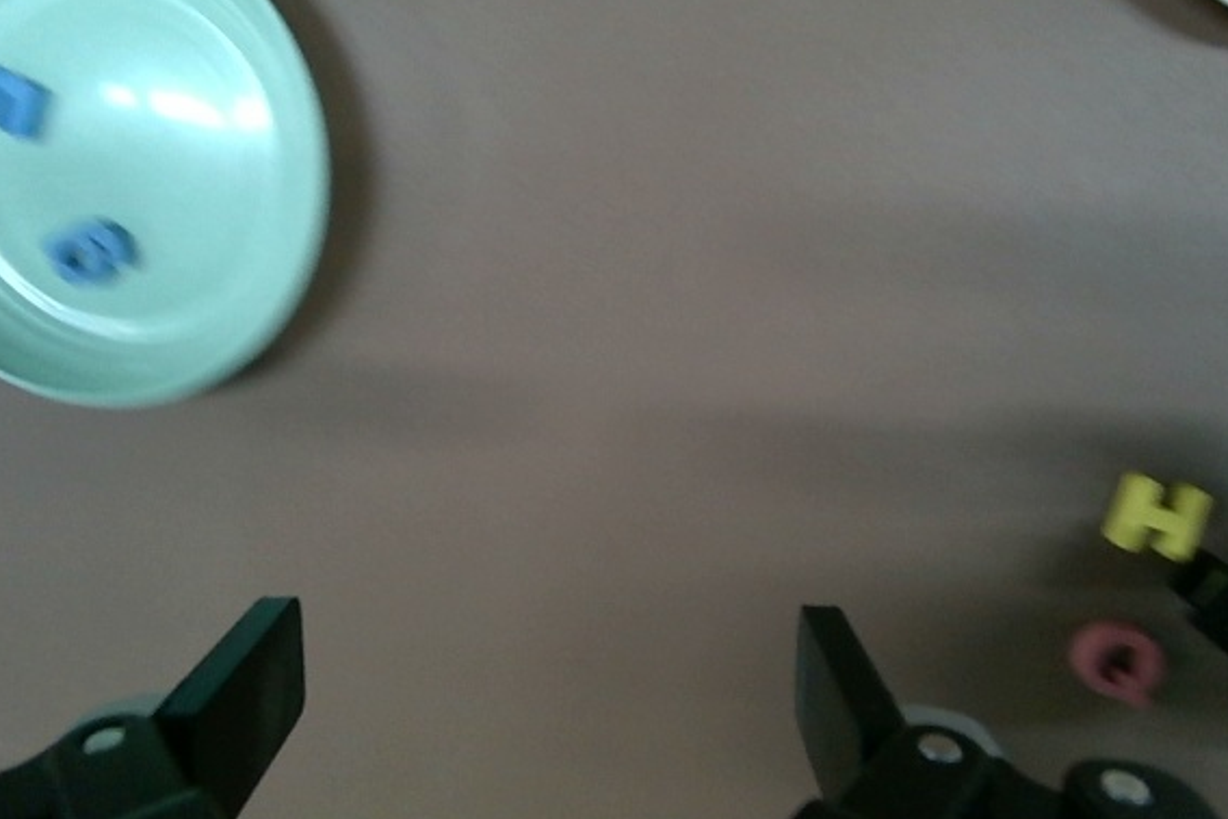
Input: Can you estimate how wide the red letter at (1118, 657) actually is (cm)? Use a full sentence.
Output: Measured across, the red letter at (1118, 657) comes to 4.0 cm.
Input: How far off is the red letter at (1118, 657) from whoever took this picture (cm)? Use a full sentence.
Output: The red letter at (1118, 657) is at a depth of 36.2 cm.
